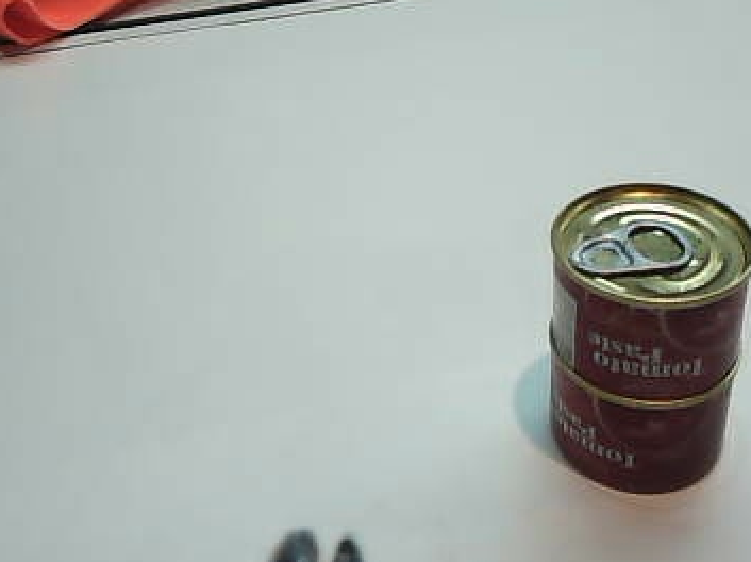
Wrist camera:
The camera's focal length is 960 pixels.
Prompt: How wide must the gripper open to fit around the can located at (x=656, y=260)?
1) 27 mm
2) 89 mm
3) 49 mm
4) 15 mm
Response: 3)

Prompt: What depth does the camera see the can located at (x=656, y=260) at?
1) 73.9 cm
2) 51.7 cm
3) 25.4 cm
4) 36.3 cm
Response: 3)

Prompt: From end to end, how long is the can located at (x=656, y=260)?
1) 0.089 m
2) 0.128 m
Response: 1)

